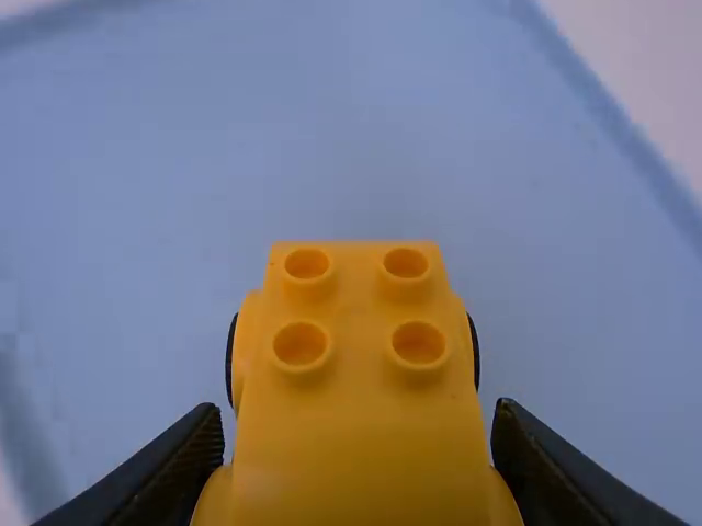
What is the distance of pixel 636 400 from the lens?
163 mm

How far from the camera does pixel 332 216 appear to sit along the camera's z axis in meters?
0.177

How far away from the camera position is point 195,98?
0.187m

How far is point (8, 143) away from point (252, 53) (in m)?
0.109

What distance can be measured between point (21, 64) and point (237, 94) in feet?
0.304

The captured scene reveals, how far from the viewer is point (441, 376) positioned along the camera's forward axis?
2.91 inches

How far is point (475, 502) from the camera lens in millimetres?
64

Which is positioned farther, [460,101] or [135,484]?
[460,101]

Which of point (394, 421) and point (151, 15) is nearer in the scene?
point (394, 421)

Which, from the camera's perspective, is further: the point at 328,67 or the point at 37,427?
the point at 328,67

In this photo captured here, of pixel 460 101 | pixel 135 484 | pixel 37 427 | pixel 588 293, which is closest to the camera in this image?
pixel 135 484

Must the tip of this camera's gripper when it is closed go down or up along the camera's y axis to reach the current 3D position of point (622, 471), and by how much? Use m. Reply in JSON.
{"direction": "down", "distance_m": 0.040}

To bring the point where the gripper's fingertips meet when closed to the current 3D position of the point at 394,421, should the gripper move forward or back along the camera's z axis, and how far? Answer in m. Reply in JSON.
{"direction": "back", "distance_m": 0.026}

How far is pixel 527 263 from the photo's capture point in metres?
0.176

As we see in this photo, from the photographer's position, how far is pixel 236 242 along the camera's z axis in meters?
0.172

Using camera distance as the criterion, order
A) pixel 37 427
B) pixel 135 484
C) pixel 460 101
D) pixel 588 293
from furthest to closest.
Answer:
pixel 460 101
pixel 588 293
pixel 37 427
pixel 135 484

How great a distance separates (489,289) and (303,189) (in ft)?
0.284

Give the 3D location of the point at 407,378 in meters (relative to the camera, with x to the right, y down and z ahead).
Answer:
(0.009, 0.019, 0.073)

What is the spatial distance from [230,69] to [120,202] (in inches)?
2.99

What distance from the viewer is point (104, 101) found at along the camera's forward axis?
0.183 metres

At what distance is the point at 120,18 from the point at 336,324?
19.6 centimetres

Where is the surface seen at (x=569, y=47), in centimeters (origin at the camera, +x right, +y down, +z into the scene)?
(10.4, -10.5, 20.3)

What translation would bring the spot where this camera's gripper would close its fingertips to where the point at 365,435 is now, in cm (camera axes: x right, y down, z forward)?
(0.1, -0.8, -2.7)

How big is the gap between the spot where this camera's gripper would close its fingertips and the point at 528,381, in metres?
0.096

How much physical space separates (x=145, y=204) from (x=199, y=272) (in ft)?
0.121

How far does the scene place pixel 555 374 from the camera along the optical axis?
16.5cm

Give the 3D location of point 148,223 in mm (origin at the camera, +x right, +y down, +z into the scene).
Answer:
(-82, -18, 172)
